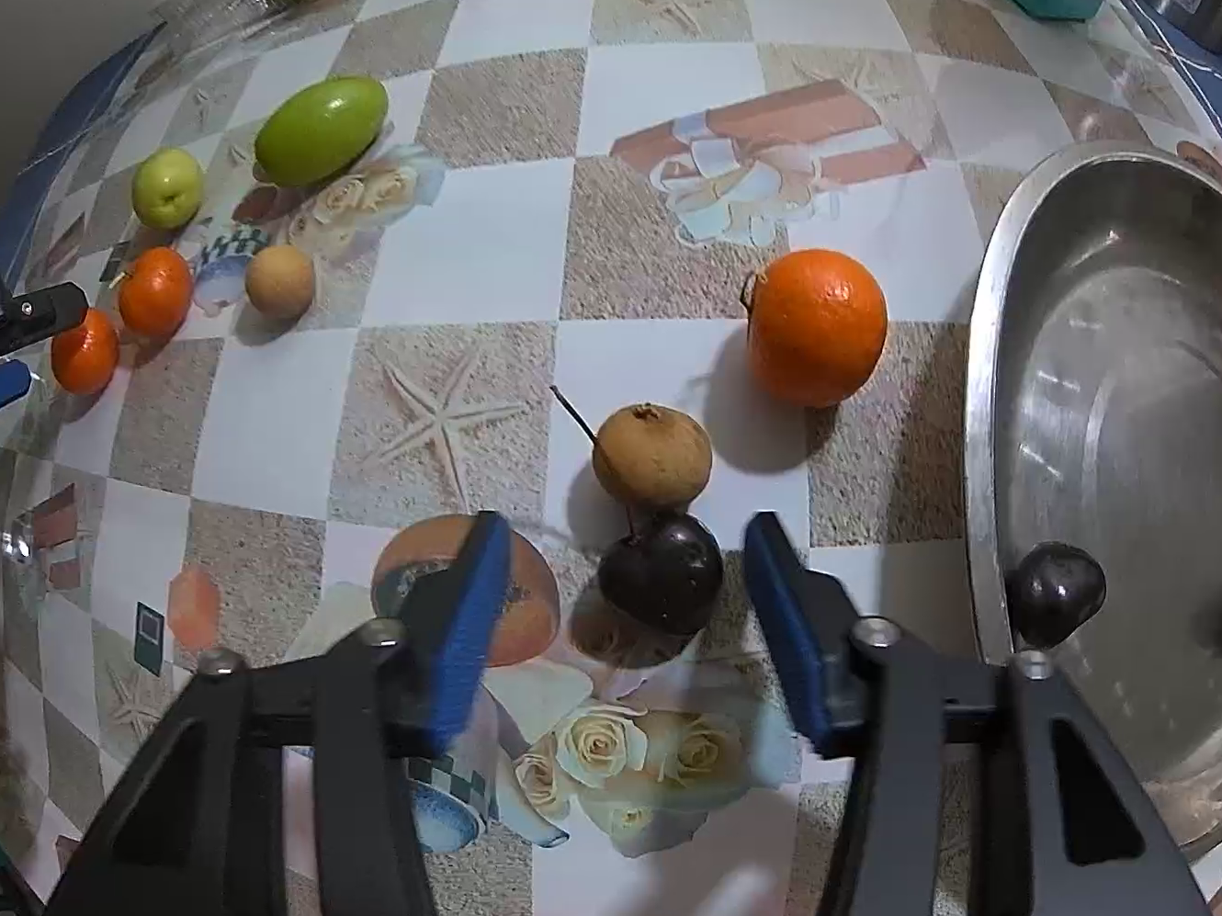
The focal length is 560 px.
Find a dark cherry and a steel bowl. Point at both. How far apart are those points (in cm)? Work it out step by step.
Dark cherry: at (661, 572), depth ≈ 11.1 cm
Steel bowl: at (1095, 352), depth ≈ 13.1 cm
Offset in the image plane ≈ 15.0 cm
Depth offset = 13.1 - 11.1 = 2.0 cm
Straight-line distance = √(offset in the image plane² + depth offset²) = √(15.0² + 2.0²) = 15.1 cm
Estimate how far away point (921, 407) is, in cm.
13.6
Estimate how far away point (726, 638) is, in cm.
12.3
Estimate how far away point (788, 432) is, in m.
0.138
